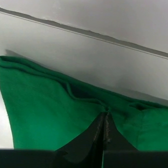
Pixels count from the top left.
Question: Robot, how far are your fingertips from the green hem at (42, 107)? Answer in mm. Return JSON.
Answer: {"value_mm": 63}

